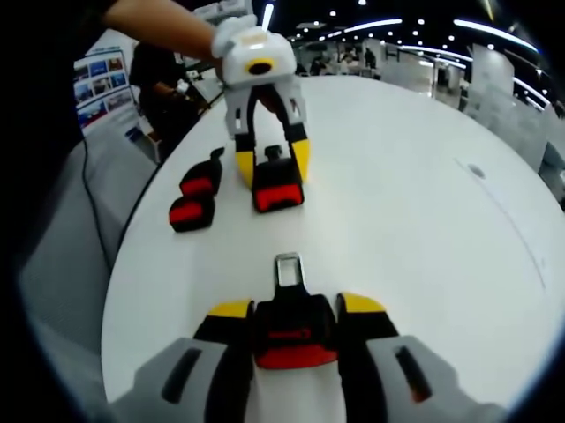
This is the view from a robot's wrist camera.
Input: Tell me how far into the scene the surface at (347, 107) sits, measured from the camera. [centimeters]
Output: I'd say 43.7 centimeters.
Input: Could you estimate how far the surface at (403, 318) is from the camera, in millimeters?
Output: I'd estimate 102 millimeters.
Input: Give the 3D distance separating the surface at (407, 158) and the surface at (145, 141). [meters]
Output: 2.072 meters
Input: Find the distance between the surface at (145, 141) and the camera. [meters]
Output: It's about 1.342 meters away.
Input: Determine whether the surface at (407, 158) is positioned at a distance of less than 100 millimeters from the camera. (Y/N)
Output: N
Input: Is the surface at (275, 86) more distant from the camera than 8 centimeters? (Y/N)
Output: Y
